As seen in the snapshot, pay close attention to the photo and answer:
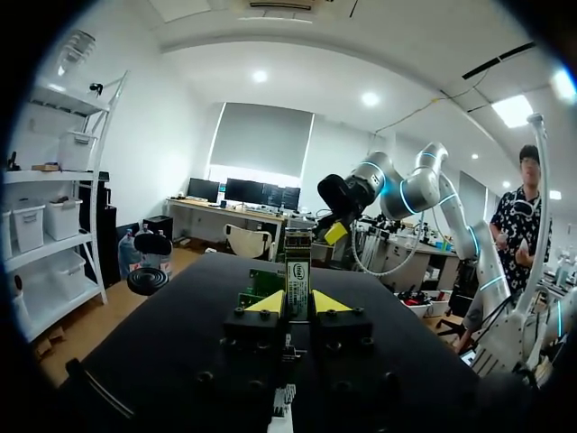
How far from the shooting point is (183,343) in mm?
226

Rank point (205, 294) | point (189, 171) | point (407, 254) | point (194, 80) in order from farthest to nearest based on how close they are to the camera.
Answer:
1. point (189, 171)
2. point (194, 80)
3. point (407, 254)
4. point (205, 294)

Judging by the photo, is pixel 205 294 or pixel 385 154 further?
pixel 385 154

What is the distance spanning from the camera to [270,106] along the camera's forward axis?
289.3 cm

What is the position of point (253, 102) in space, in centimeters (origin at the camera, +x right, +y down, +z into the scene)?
(-76.6, -207.9, 281.0)

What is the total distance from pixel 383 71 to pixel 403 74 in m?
0.219

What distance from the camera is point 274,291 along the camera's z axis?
0.264 metres

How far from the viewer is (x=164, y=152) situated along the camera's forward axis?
6.786 ft

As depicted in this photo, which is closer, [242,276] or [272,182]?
[242,276]

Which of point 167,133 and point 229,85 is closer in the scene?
point 167,133

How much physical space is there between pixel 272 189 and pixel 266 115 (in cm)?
135.0

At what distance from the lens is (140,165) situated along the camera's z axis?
5.427 feet

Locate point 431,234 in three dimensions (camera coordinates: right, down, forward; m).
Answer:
(2.247, 0.240, 2.606)

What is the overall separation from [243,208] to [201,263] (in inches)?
90.86

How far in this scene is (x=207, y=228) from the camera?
2999mm

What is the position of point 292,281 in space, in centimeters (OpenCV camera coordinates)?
(-0.3, 3.7, 11.1)

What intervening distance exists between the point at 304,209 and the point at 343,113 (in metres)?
1.741

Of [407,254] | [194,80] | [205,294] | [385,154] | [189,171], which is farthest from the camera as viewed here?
[189,171]

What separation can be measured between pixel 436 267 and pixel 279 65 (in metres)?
3.177

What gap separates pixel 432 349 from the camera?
268 mm

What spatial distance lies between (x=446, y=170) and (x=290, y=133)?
344.8cm

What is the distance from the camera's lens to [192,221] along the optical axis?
117.19 inches

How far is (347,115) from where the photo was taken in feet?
8.841
